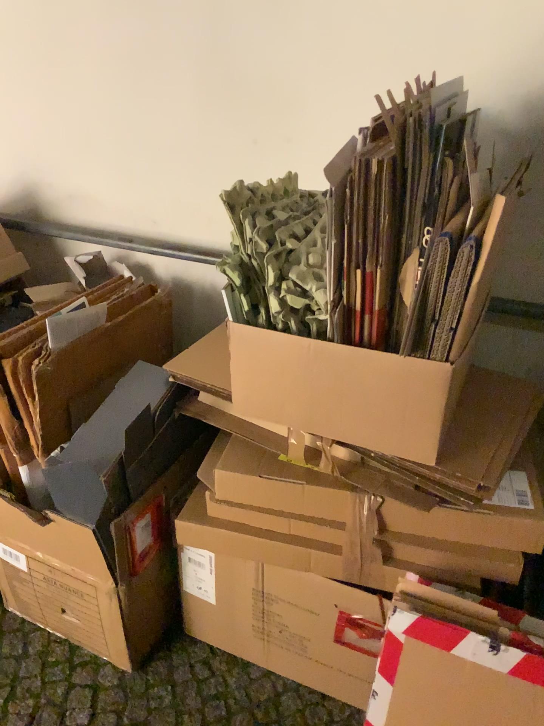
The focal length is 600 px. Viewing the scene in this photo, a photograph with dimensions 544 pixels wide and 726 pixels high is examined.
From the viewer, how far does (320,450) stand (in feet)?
3.71

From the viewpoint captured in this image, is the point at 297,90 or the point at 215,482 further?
the point at 297,90

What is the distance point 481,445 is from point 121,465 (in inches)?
26.9

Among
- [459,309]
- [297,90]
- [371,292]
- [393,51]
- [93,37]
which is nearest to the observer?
[459,309]

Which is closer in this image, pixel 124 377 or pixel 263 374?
pixel 263 374

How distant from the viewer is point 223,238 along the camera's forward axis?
1.55 meters

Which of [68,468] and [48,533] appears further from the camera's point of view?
[48,533]

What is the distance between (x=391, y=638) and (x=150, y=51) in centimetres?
134

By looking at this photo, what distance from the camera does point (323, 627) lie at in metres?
1.29

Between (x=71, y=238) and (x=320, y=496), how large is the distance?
1.11m

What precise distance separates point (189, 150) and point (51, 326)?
572 mm

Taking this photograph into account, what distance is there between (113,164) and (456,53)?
886mm

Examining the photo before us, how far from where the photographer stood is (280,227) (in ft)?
3.47

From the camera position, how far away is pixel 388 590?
112 cm

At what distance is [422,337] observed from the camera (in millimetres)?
917

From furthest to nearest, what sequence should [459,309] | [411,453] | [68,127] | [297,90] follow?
[68,127]
[297,90]
[411,453]
[459,309]

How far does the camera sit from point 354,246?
3.02ft

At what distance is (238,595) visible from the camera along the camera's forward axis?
137 cm

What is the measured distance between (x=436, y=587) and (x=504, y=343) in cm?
60

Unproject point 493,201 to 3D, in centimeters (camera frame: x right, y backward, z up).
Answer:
(30, -80, 20)

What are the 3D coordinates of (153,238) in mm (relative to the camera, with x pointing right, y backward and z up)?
(-322, -1638, 319)

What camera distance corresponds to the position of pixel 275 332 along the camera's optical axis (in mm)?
1041

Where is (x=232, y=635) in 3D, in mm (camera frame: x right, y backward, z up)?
(-95, -1470, -686)
